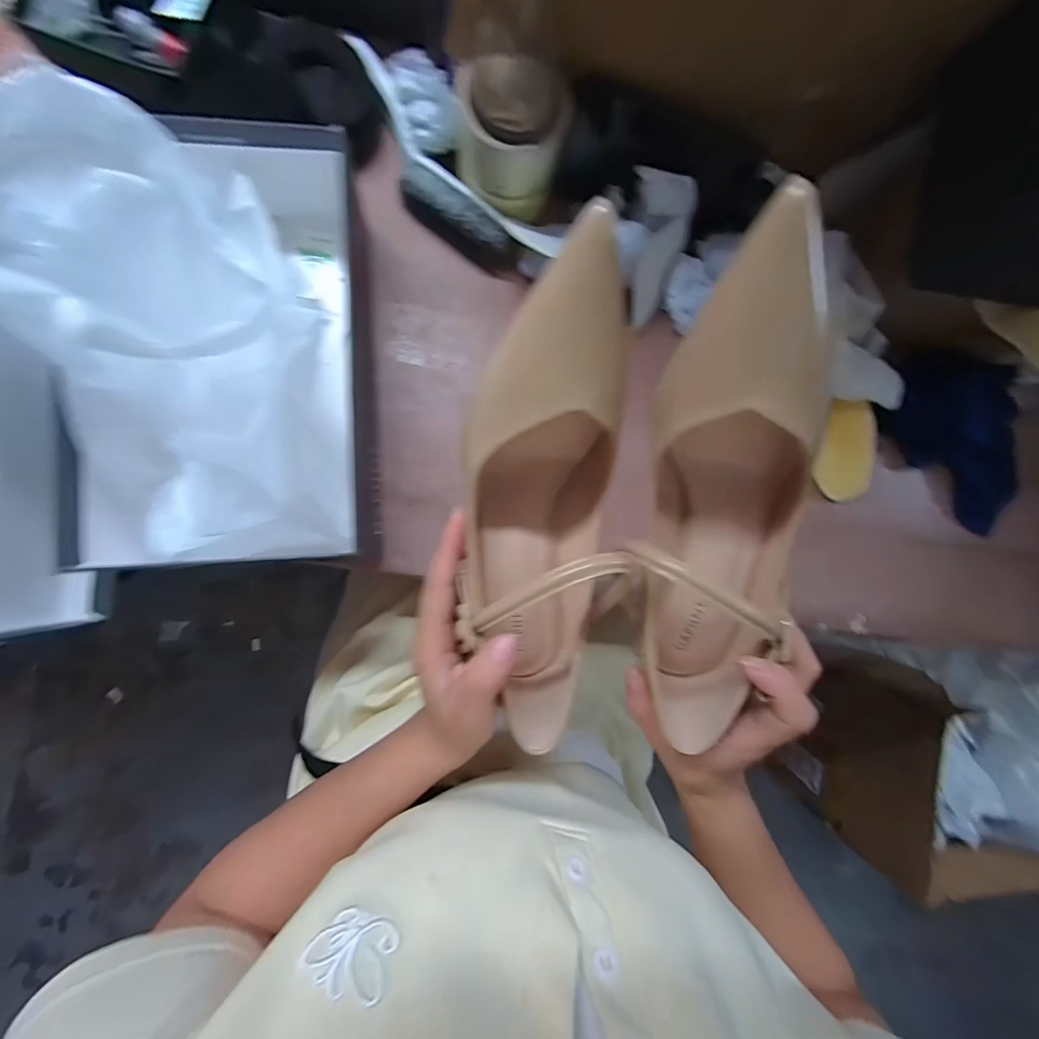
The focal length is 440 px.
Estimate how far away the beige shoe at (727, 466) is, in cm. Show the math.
Edges: (792, 177), (683, 754)
Physical size across the line of sight ≈ 31.8 cm
Apparent size = sqrt((792 - 683)^2 + (754 - 177)^2) = 587 px
Distance = focal length * physical size / apparent size = 440 * 31.8 / 587 = 23.8 cm
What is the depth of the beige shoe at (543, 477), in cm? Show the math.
Edges: (604, 200), (513, 737)
Physical size across the line of sight ≈ 28.8 cm
Apparent size = sqrt((604 - 513)^2 + (737 - 200)^2) = 545 px
Distance = focal length * physical size / apparent size = 440 * 28.8 / 545 = 23.3 cm
